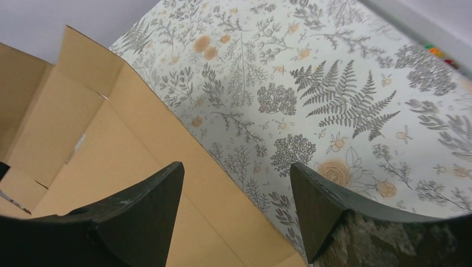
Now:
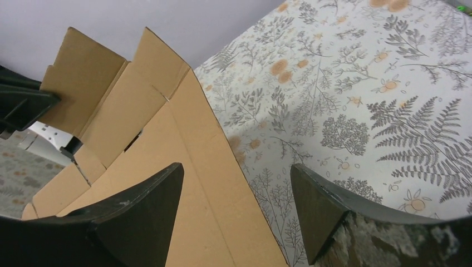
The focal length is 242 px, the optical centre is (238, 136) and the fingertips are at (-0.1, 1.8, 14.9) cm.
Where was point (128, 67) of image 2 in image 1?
[54, 71]
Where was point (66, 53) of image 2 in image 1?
out of view
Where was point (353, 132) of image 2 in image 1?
[283, 96]
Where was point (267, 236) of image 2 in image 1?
[244, 202]
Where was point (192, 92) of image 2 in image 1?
[133, 85]
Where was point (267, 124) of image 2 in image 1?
[204, 101]
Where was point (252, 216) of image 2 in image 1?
[223, 186]
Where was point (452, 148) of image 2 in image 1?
[354, 98]
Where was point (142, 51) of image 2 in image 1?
[67, 52]
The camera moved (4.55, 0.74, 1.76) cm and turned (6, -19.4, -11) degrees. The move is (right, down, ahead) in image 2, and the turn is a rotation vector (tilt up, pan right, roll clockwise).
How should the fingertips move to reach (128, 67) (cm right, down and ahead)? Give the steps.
Same point in image 1: (54, 71)
Lens distortion: small
Corrected for the turn = (54, 71) rotated by (-6, 19.4, 11) degrees = (172, 85)
Disparity in x = 172 - 128 = 44 px
Pixels from centre = 172 - 238 = -66 px
Depth = (focal length × move right - pixels from centre × move ahead) / disparity = (242 × 4.55 - (-66) × 1.76) / 44 = (1101.1 - (-116.16)) / 44 = 1217.26 / 44 = 27.7 cm
Right of the camera = (x - centre x) × depth / focal length = (128 - 238) × 27.7 / 242 = -12.6 cm
Down from the camera = (y - centre y) × depth / focal length = (67 - 136) × 27.7 / 242 = -7.9 cm
Offset = (right, down, depth) - fingertips = (-12.6, -7.9, 27.7) - (-0.1, 1.8, 14.9) = (-12.5, -9.7, 12.8) cm
Is that point where the fingertips would close? no
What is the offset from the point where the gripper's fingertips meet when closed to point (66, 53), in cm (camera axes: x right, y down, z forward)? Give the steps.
Same point in image 1: out of view, so can't triangulate
Depth ≈ 26.8 cm
Right of the camera ≈ -19.4 cm
Down from the camera ≈ -9.4 cm
Offset = (right, down, depth) - fingertips = (-19.4, -9.4, 26.8) - (-0.1, 1.8, 14.9) = (-19.3, -11.2, 11.9) cm
Is that point where the fingertips would close? no
